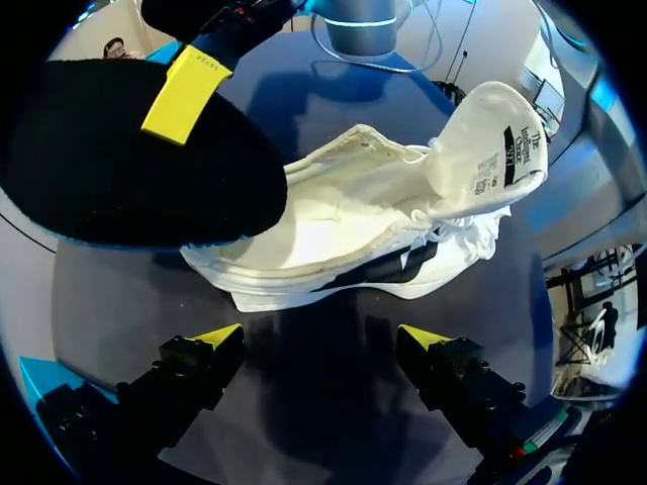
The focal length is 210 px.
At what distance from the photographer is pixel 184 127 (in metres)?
0.061

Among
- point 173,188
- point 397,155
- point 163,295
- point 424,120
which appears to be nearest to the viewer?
point 173,188

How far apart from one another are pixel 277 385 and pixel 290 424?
1.74 inches

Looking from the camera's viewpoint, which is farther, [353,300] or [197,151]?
[353,300]

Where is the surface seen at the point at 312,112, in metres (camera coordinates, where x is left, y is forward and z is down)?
(0.014, 0.278, -0.204)

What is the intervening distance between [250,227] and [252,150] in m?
0.039

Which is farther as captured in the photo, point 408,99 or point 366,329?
point 408,99

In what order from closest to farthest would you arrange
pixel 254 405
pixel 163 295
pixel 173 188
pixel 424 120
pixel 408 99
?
pixel 173 188, pixel 254 405, pixel 163 295, pixel 424 120, pixel 408 99

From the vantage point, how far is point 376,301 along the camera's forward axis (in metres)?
0.188

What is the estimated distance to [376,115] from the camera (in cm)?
28.1

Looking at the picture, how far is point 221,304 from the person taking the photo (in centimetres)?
18.3

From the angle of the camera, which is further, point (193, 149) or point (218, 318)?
point (218, 318)

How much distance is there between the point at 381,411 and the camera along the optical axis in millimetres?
150

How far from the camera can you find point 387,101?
0.300m

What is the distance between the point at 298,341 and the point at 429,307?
0.128 metres

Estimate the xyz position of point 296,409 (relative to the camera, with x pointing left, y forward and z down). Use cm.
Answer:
(2.3, 15.1, 14.7)

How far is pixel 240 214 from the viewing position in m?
0.086

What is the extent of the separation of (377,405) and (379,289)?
114 mm

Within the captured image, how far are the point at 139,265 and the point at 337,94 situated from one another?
0.397 meters

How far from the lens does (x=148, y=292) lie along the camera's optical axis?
18.2 centimetres

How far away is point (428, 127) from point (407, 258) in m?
0.272

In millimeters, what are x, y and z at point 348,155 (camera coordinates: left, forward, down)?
(-16, 120, -56)

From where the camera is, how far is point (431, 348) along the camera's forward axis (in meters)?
0.069
